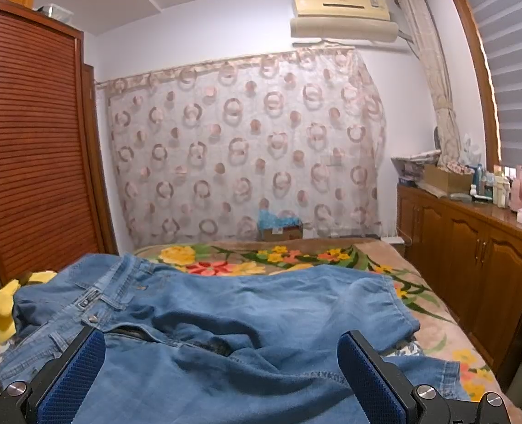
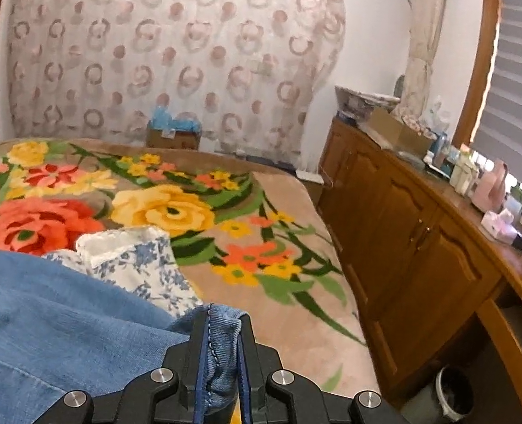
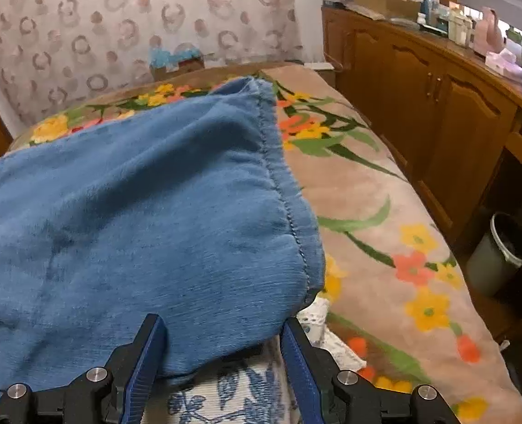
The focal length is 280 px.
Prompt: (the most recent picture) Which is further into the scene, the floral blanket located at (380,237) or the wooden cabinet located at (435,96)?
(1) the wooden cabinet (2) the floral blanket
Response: (1)

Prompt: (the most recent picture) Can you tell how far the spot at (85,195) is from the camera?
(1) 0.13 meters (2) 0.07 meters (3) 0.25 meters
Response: (1)

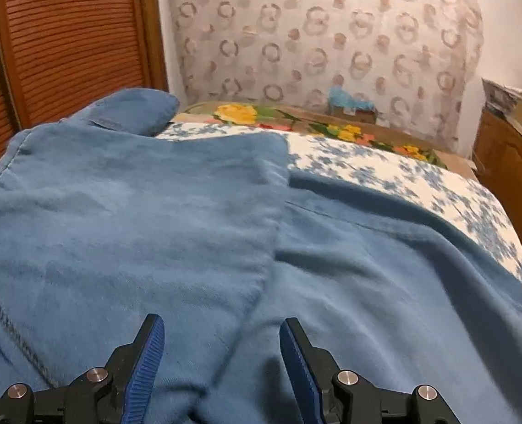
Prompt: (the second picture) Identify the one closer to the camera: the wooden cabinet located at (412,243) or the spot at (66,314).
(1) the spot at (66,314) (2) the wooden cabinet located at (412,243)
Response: (1)

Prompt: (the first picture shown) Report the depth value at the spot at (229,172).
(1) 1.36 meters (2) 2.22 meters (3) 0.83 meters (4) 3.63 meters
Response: (2)

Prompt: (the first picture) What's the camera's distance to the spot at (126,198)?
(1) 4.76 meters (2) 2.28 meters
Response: (2)

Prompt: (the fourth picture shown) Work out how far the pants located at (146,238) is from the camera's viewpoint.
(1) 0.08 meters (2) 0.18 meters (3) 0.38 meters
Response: (2)

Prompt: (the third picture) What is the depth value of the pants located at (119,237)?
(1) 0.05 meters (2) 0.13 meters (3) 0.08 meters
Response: (2)

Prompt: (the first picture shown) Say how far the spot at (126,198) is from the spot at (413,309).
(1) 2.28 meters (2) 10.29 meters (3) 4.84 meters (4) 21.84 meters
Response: (1)

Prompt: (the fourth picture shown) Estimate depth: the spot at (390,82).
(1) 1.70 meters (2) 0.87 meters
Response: (1)

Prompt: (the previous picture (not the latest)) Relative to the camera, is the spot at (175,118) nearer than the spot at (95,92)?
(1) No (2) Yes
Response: (2)

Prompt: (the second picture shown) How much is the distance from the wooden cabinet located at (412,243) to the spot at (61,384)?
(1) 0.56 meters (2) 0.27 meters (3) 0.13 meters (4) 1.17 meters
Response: (4)

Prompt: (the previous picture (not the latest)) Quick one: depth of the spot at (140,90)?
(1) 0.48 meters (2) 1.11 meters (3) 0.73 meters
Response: (2)

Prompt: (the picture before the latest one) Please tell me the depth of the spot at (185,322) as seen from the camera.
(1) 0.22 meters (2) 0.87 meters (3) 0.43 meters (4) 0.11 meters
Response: (4)

